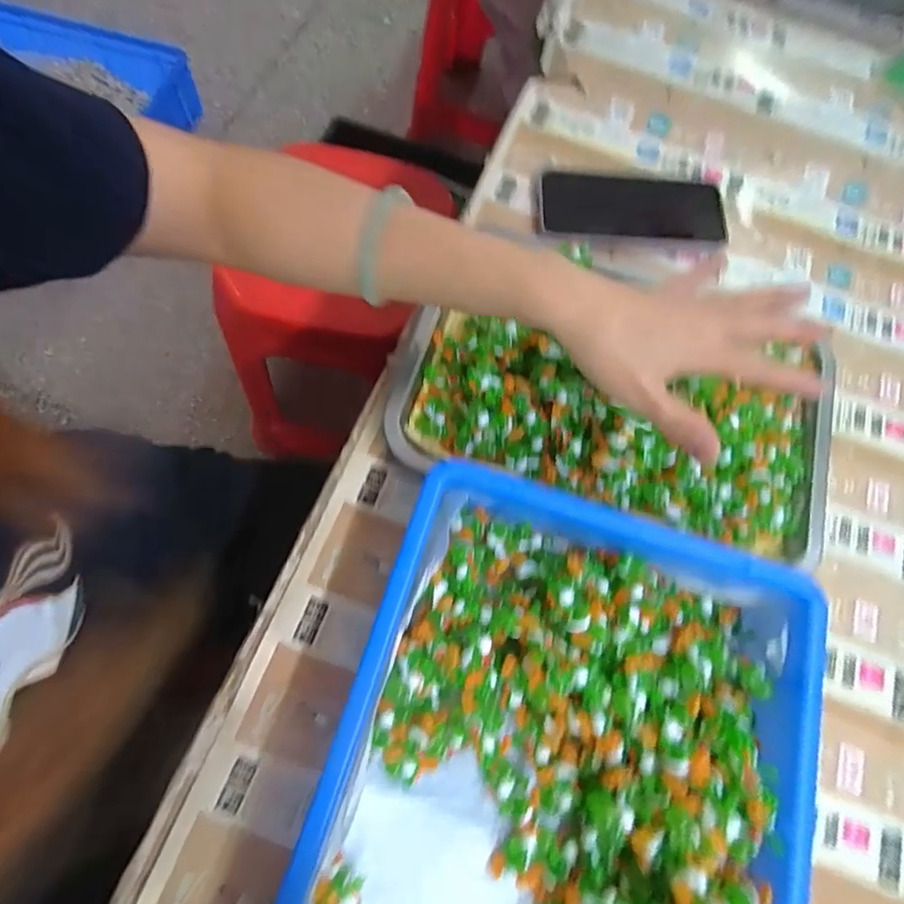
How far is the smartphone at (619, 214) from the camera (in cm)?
44.6
